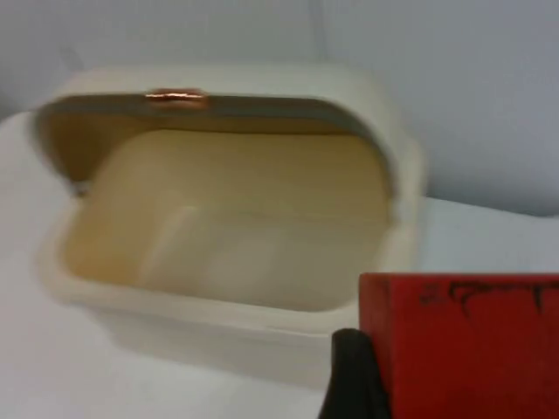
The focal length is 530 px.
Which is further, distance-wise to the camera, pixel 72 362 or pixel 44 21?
pixel 44 21

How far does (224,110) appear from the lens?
0.420 m

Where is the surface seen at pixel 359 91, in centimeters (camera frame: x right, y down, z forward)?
(6.3, -10.4, 41.3)

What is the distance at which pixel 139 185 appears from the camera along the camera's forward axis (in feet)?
2.025

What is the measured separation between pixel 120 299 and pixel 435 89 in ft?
1.157

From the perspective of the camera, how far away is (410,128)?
1.867ft

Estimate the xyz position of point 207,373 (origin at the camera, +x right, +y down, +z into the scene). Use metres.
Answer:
(-0.071, 0.149, 0.535)

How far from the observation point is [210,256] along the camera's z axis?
63.7 centimetres

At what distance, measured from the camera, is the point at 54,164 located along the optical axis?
1.647ft

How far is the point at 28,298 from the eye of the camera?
0.647 meters

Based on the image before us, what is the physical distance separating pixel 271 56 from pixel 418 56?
0.190 m

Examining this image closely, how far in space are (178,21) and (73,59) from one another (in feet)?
0.733

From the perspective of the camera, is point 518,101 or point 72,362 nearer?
point 518,101

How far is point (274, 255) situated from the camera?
24.39 inches

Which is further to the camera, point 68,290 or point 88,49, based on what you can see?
point 88,49

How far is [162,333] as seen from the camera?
0.502 m

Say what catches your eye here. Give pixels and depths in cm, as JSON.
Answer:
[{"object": "red block", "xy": [459, 344], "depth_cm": 8.7}]

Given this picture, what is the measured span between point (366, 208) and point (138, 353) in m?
0.297
